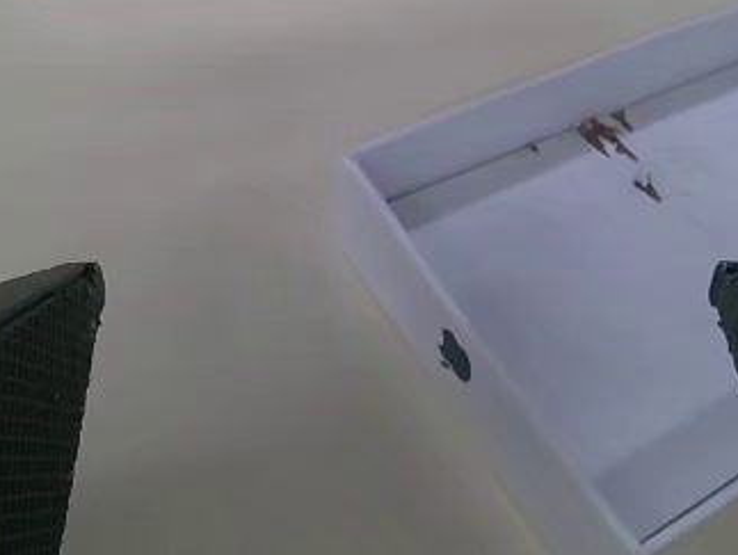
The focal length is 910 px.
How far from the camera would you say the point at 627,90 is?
0.759 feet

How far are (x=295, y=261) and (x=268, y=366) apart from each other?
26mm

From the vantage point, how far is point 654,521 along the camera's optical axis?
169 mm

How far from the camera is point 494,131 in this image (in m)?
0.21

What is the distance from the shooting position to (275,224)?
0.20 metres

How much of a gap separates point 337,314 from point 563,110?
0.08 m

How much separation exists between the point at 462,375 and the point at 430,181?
0.186 feet

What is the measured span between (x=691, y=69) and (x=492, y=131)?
6.7cm

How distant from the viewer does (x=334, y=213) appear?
0.20 m

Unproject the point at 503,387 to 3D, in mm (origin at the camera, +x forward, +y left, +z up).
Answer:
(160, -23, -19)

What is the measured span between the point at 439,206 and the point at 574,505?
0.245 feet

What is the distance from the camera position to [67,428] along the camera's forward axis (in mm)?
89

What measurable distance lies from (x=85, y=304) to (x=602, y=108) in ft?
0.55

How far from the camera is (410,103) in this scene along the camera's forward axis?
0.22 m

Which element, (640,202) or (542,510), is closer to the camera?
(542,510)

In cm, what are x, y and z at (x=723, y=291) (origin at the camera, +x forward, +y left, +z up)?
(10.6, -4.1, -0.2)

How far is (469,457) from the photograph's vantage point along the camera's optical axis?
0.17 meters

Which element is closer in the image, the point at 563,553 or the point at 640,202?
the point at 563,553

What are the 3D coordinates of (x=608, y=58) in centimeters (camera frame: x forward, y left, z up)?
(22.1, -5.9, 5.4)

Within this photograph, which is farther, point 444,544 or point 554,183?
point 554,183

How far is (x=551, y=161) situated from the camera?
0.717 feet
